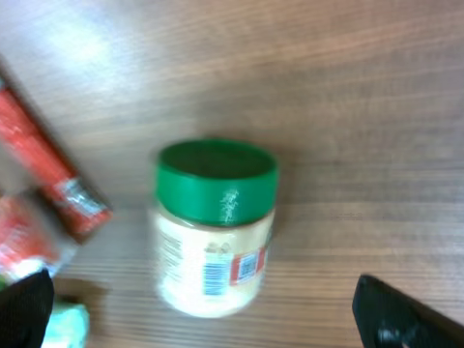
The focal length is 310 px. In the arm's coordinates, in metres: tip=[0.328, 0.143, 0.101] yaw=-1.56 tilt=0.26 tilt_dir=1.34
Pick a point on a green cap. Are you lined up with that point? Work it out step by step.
Green cap: at (217, 173)
Where the gripper would land: (234, 206)
Gap right in the picture ≈ -0.010 m
Gap up in the picture ≈ 0.013 m
Picture right, in the arm's axes = (cos(yaw), sin(yaw)) = (cos(-1.56), sin(-1.56)) = (0.011, -1.000)
Picture up, in the arm's axes = (-sin(yaw), cos(yaw)) = (1.000, 0.011)
Move = gap right × picture right + gap up × picture up = -0.010 × (0.011, -1.000) + 0.013 × (1.000, 0.011) = (0.013, 0.010) m
New position = tip + move = (0.328, 0.143) + (0.013, 0.010) = (0.341, 0.153) m
Distance to move = √(0.013² + 0.010²) = 0.016 m
Lined up (within 0.02 m)? 0.016 < 0.02, so yes
